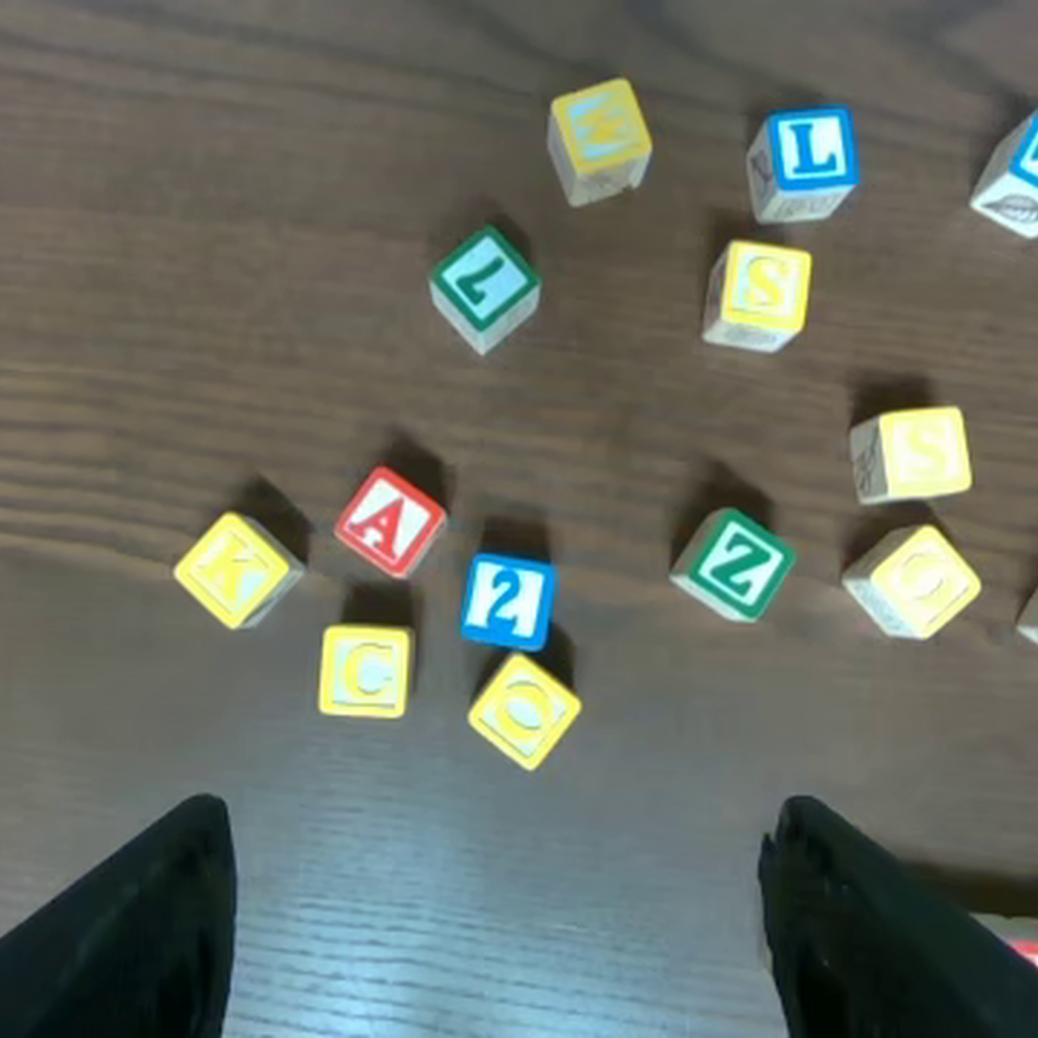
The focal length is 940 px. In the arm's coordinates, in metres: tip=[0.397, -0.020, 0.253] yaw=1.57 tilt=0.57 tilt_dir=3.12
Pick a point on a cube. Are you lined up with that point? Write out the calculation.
Cube: at (390, 520)
Spot straight below the gripper: (475, 694)
Error right in the picture ≈ -0.030 m
Error up in the picture ≈ 0.060 m
Picture right, in the arm's axes = (cos(yaw), sin(yaw)) = (cos(1.57), sin(1.57)) = (0.001, 1.000)
Picture up, in the arm's axes = (-sin(yaw), cos(yaw)) = (-1.000, 0.001)
Move = error right · picture right + error up · picture up = -0.030 · (0.001, 1.000) + 0.060 · (-1.000, 0.001) = (-0.060, -0.030) m
Target = tip + move = (0.397, -0.020) + (-0.060, -0.030) = (0.337, -0.050) m
Distance to move = √((-0.060)² + (-0.030)²) = 0.067 m
Lined up (within 0.02 m)? 0.067 ≥ 0.02, so no
